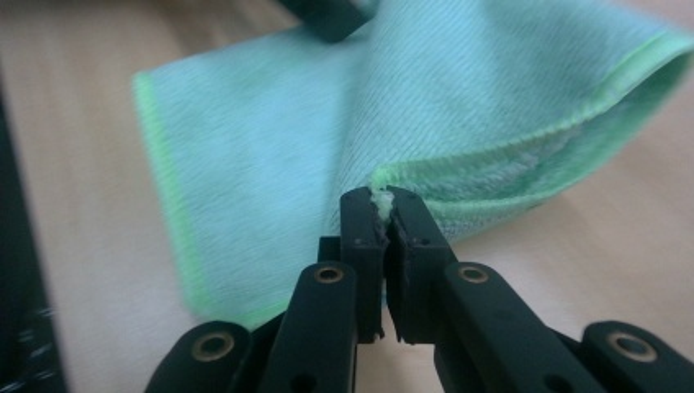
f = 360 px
shallower of the point at <259, 25> and the cloth at <410, 105>: The cloth at <410, 105>
the point at <639, 167> distance from viewpoint: 14.0 cm
lens-to-point at <411, 115> distance: 11.4 cm
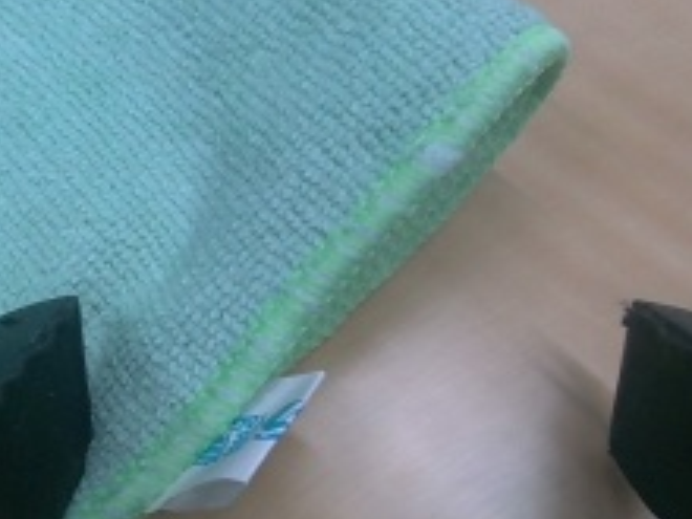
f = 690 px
the cloth at <99, 124> distance from viewpoint: 10.7 cm
lens-to-small white label at <246, 448> distance: 9.1 cm
